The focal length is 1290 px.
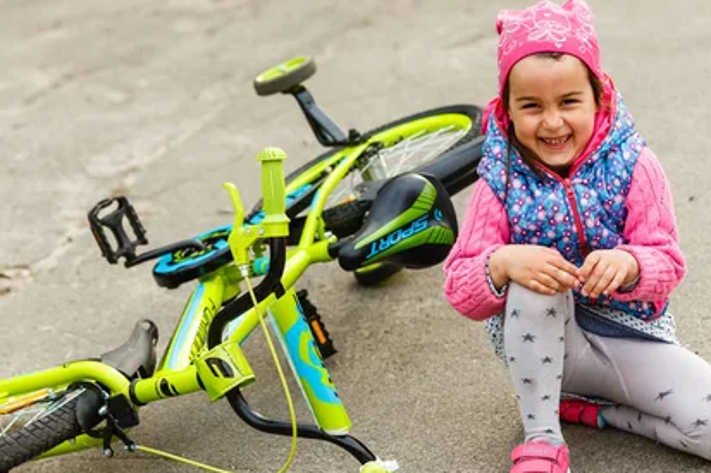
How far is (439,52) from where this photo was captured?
6.08 m

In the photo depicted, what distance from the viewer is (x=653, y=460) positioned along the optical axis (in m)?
3.14

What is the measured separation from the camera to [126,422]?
3285mm

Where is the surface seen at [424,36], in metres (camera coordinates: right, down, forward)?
(0.33, -0.97, 6.30)

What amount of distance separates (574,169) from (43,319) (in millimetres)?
2104

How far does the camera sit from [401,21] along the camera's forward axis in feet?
21.5

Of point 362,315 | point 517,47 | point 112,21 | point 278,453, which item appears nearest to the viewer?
point 517,47

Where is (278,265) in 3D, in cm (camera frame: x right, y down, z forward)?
(-17, 7, 291)

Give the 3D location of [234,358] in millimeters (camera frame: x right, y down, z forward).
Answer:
(-282, 286, 3020)

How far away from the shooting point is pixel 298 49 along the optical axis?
21.1 feet

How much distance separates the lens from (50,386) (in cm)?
338

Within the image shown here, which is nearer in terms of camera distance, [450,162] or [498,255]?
[498,255]

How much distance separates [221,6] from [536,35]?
4484 mm

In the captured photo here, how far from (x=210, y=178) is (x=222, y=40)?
65.6 inches

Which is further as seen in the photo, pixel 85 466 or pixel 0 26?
pixel 0 26

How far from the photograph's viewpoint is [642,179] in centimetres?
304

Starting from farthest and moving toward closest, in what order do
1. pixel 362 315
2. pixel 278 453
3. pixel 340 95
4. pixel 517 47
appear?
pixel 340 95, pixel 362 315, pixel 278 453, pixel 517 47

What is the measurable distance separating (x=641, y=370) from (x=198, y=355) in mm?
1082

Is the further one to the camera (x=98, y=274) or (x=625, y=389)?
(x=98, y=274)

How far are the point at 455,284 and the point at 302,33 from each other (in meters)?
3.73

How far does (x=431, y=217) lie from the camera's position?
347 cm

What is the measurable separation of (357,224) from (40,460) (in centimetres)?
112

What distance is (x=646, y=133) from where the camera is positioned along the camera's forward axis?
500cm
